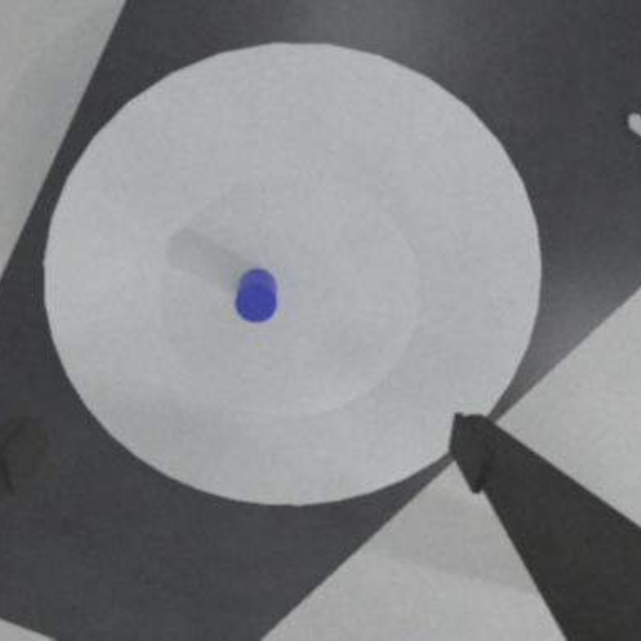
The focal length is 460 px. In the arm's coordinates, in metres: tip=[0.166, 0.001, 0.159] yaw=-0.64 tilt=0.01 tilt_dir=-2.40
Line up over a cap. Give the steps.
Cap: pixel (256, 296)
Spot straight below the gripper: (258, 307)
Error right in the image: about -0.001 m
Error up in the image: about 0.005 m
Image right, in the arm's axes = (cos(yaw), sin(yaw)) = (cos(-0.64), sin(-0.64)) = (0.802, -0.597)
Image up, in the arm's axes = (-sin(yaw), cos(yaw)) = (0.597, 0.802)
Move = error right * image right + error up * image up = -0.001 * (0.802, -0.597) + 0.005 * (0.597, 0.802) = (0.002, 0.005) m
Target = tip + move = (0.166, 0.001) + (0.002, 0.005) = (0.168, 0.006) m
Distance to move = sqrt(0.002^2 + 0.005^2) = 0.005 m
Lined up before the move (within 0.02 m)? 0.005 < 0.02, so yes
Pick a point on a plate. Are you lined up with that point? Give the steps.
Plate: pixel (344, 246)
Spot straight below the gripper: (258, 307)
Error right in the image: about 0.038 m
Error up in the image: about 0.021 m
Image right, in the arm's axes = (cos(yaw), sin(yaw)) = (cos(-0.64), sin(-0.64)) = (0.802, -0.597)
Image up, in the arm's axes = (-sin(yaw), cos(yaw)) = (0.597, 0.802)
Move = error right * image right + error up * image up = 0.038 * (0.802, -0.597) + 0.021 * (0.597, 0.802) = (0.043, -0.006) m
Target = tip + move = (0.166, 0.001) + (0.043, -0.006) = (0.209, -0.005) m
Distance to move = sqrt(0.043^2 + (-0.006)^2) = 0.043 m
Lined up (within 0.02 m)? 0.043 >= 0.02, so no
